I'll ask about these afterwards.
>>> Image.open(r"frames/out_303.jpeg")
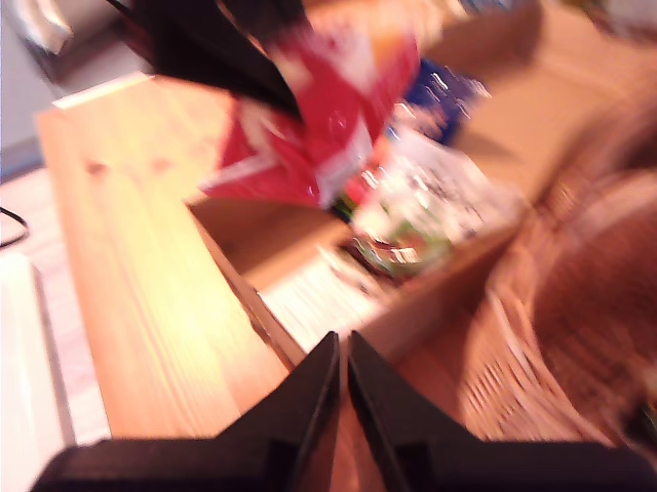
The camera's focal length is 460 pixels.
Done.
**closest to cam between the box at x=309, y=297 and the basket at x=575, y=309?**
the basket

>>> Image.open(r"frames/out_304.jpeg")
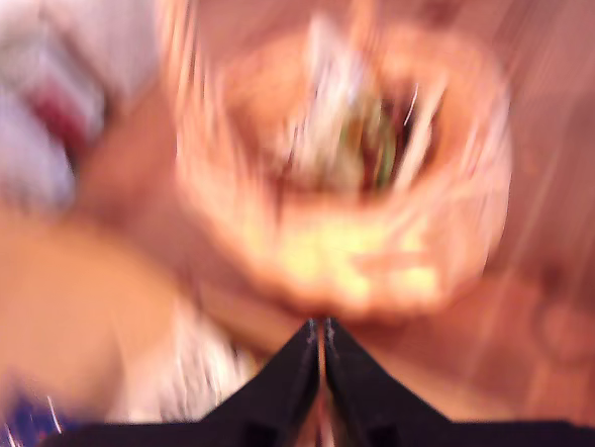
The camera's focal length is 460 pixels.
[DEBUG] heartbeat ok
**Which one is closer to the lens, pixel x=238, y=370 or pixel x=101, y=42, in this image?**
pixel x=238, y=370

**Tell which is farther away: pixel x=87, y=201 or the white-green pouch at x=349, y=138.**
pixel x=87, y=201

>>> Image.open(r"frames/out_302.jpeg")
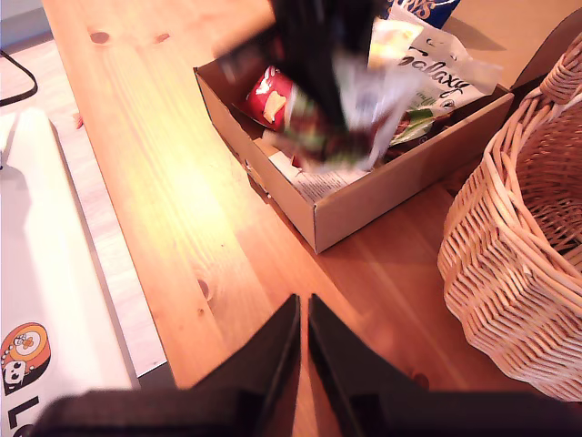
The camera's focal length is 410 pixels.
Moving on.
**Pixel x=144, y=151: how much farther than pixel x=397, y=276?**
~9.6 cm

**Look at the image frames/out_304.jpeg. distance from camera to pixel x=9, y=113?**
~47.7 cm

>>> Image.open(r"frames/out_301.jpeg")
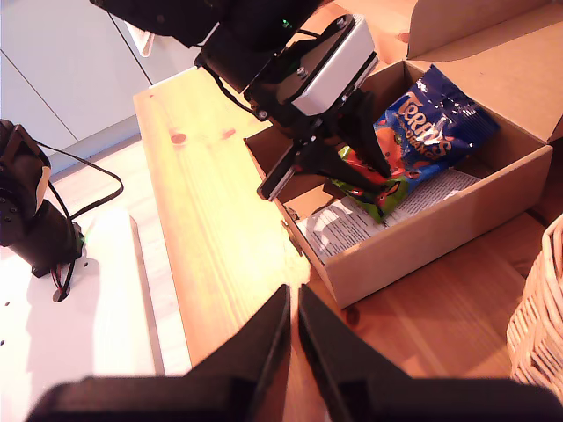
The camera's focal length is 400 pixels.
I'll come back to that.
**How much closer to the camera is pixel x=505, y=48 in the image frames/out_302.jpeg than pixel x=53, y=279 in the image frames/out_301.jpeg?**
6.0 cm

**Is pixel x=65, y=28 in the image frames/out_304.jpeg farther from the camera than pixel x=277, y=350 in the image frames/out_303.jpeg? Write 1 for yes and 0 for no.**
1

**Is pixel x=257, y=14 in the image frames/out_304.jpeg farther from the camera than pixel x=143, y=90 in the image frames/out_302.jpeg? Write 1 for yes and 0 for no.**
1

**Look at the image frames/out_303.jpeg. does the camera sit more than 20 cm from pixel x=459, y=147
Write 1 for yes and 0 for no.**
1

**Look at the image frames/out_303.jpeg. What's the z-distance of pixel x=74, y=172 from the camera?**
~58.1 cm

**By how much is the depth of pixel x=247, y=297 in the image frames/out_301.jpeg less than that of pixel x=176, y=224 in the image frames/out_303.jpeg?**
11.1 cm

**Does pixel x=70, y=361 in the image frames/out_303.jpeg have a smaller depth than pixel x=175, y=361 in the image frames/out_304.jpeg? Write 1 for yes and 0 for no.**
0

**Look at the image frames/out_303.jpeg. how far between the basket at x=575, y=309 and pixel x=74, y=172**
~57.1 cm

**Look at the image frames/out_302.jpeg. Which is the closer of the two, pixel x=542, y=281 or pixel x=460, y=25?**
pixel x=542, y=281

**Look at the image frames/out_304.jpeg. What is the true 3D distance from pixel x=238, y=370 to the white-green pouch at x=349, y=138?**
~17.8 cm

